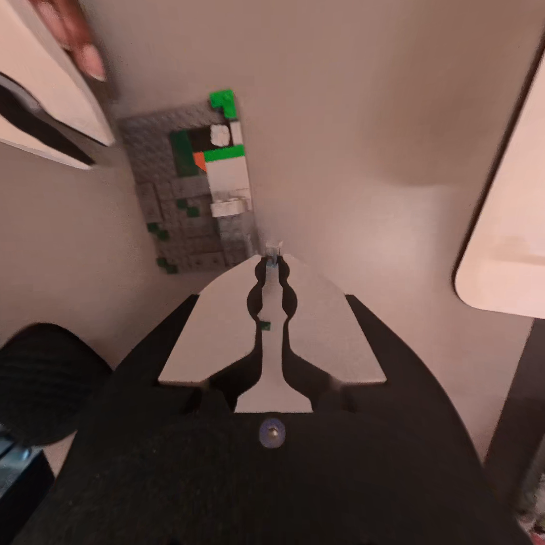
Can you tell how far the grey studded baseplate build near (188,191) is from the camera? Use a full sentence.
From the lens, the grey studded baseplate build near (188,191) is about 7.5 in away.
Which is farther out, pixel (241,533) or pixel (381,28)? Use a full sentence.
Comparing pixel (241,533) with pixel (381,28), the object at greater depth is pixel (381,28).
Depth estimate for the small light grey brick near (272,249), please. Use a full sentence.
Looking through the camera, the small light grey brick near (272,249) is about 5.5 in away.
